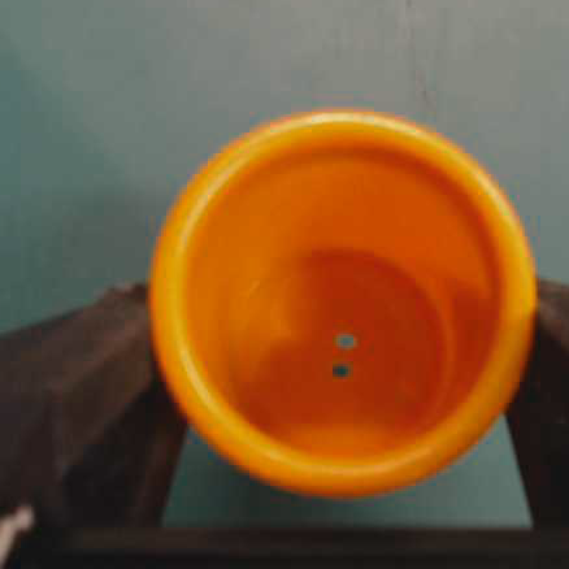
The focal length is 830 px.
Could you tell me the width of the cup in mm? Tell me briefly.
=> About 55 millimetres, judging by the image.
